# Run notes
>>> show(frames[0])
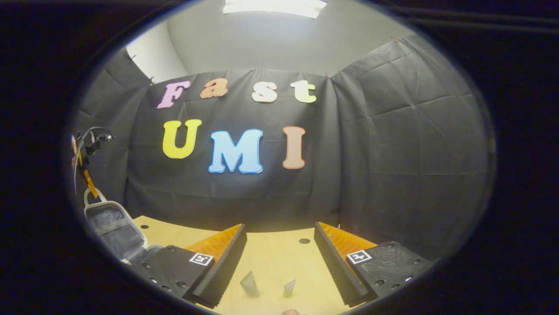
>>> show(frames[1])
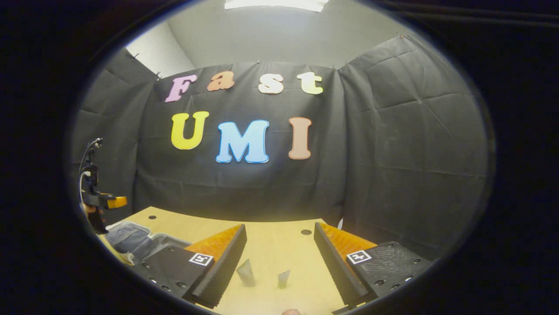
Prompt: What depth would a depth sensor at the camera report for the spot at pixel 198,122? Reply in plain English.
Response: It's about 74.6cm away.

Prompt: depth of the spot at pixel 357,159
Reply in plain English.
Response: About 78.0cm from the camera.

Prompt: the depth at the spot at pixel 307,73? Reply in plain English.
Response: I'd say 79.2cm.

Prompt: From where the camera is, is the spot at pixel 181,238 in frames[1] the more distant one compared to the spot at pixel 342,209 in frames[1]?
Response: no

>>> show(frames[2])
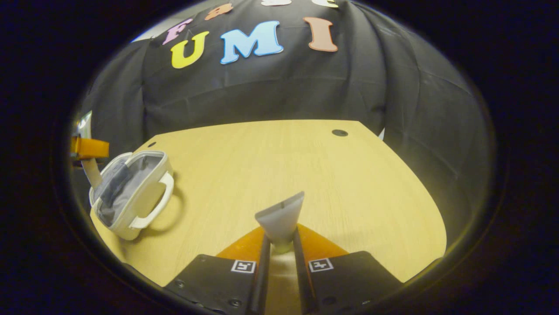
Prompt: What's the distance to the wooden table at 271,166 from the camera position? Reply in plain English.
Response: The wooden table at 271,166 sits about 31.1cm away.

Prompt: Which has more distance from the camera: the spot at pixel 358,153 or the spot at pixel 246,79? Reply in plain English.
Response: It's the spot at pixel 246,79.

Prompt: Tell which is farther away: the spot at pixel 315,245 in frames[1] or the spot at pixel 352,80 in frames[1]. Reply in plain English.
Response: The spot at pixel 352,80 in frames[1] is farther.

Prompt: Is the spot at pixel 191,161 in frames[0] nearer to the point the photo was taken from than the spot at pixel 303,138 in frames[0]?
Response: yes

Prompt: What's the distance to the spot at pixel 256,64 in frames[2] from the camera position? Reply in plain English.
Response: It's 48.6cm away.

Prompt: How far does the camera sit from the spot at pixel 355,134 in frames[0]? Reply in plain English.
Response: It's 77.0cm away.

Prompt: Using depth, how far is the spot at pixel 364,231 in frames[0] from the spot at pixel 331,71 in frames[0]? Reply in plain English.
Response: That's roughly 136.6cm.

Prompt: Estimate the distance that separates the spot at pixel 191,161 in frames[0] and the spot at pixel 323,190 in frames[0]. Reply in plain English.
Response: My estimate is 81.1cm.

